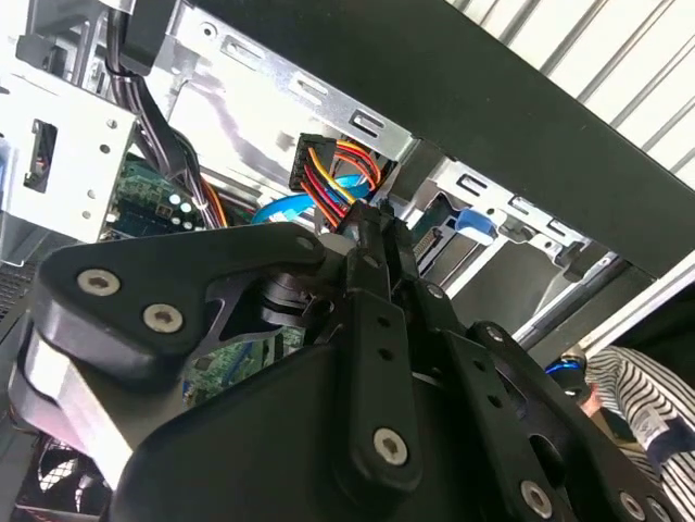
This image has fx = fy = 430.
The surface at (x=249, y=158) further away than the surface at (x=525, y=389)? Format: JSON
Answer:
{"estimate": true}
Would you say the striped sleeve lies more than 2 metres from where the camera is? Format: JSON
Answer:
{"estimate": false}
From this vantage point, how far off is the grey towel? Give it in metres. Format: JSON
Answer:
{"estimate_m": null}
